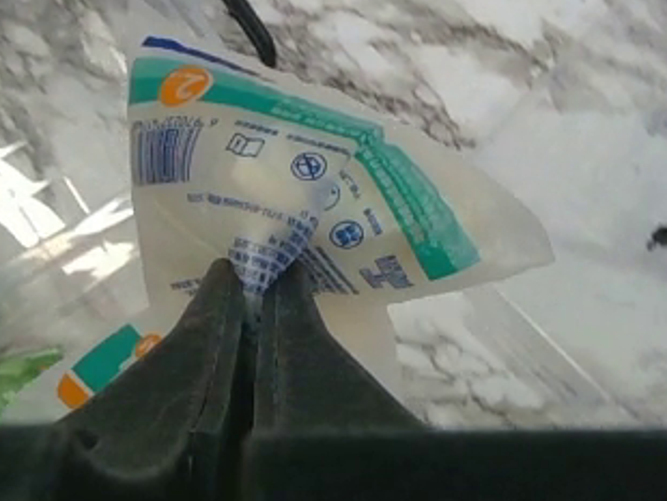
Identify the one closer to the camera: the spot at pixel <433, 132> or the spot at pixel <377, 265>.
The spot at pixel <377, 265>
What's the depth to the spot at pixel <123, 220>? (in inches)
14.4 inches
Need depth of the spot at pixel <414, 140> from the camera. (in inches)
5.6 inches
